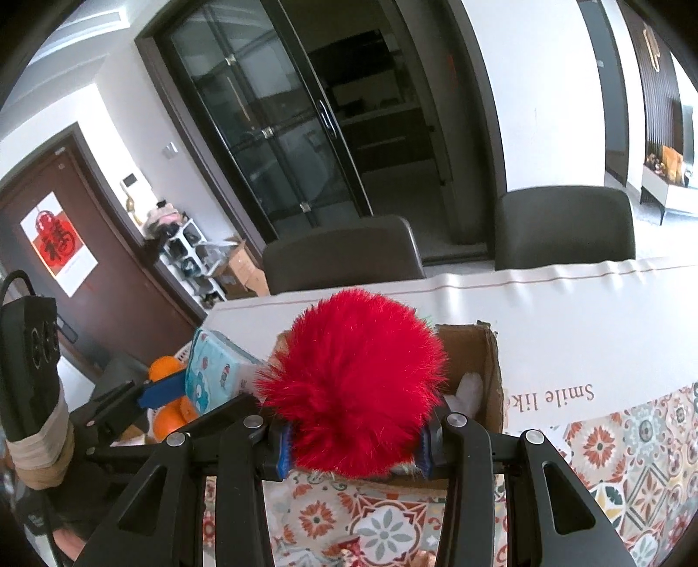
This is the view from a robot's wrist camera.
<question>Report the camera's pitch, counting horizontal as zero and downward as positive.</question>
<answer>37°</answer>
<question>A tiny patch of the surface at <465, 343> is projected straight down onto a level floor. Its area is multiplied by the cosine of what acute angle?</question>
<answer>87°</answer>
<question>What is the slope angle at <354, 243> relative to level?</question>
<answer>69°</answer>
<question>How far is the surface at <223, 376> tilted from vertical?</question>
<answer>64°</answer>
